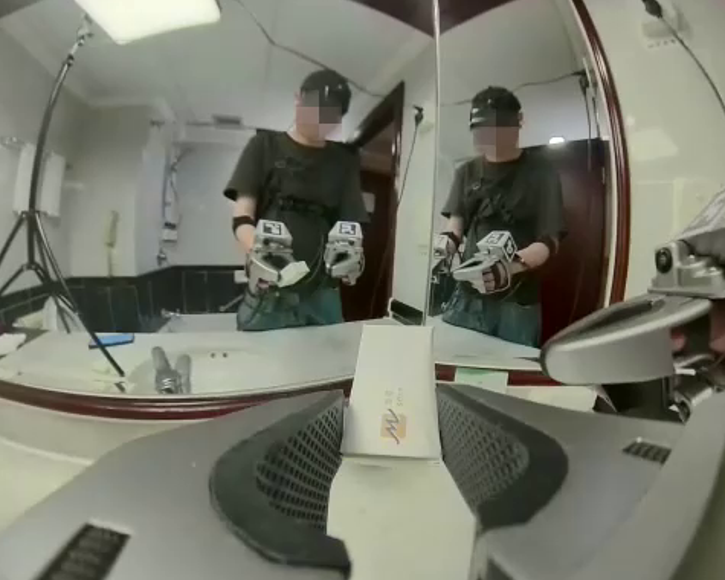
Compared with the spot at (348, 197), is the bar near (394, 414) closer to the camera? Yes.
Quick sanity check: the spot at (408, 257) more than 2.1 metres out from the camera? No.
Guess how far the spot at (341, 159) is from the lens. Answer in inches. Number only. 32.2
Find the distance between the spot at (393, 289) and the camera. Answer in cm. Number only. 104.4
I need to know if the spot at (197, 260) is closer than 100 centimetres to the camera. No.
